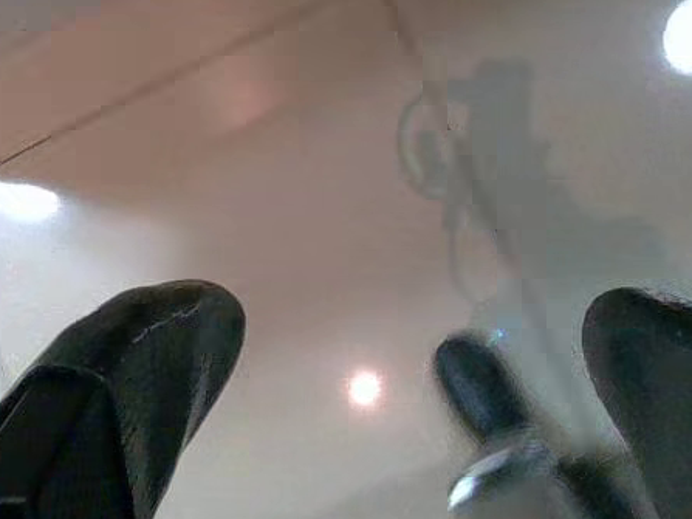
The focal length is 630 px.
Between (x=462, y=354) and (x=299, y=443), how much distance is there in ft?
0.669

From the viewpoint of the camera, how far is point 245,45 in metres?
0.700

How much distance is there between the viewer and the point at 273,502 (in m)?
0.700

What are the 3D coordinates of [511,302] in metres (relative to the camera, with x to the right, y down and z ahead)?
(0.176, 0.046, 0.669)

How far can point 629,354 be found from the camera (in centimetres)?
9.1

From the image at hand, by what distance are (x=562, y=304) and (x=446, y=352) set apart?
0.133 meters

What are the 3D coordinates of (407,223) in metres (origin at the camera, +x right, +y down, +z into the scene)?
(0.066, -0.038, 0.673)

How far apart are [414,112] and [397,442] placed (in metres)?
0.355

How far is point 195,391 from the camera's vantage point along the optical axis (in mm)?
94

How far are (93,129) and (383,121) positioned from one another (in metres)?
0.326

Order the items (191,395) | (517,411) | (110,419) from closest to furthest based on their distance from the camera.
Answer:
1. (110,419)
2. (191,395)
3. (517,411)

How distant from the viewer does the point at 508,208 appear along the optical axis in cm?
66.4

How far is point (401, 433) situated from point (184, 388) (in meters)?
0.625

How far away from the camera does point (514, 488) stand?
0.282m

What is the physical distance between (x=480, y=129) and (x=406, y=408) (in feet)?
1.016

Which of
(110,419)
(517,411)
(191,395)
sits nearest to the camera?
(110,419)

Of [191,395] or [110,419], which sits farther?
[191,395]

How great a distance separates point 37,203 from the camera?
28.43 inches

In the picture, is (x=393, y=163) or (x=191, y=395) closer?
(x=191, y=395)

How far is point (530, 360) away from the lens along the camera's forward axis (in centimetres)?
66.7

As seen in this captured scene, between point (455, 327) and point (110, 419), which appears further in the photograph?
point (455, 327)

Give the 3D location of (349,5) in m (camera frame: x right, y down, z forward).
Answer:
(0.004, -0.274, 0.677)

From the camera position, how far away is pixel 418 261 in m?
0.672
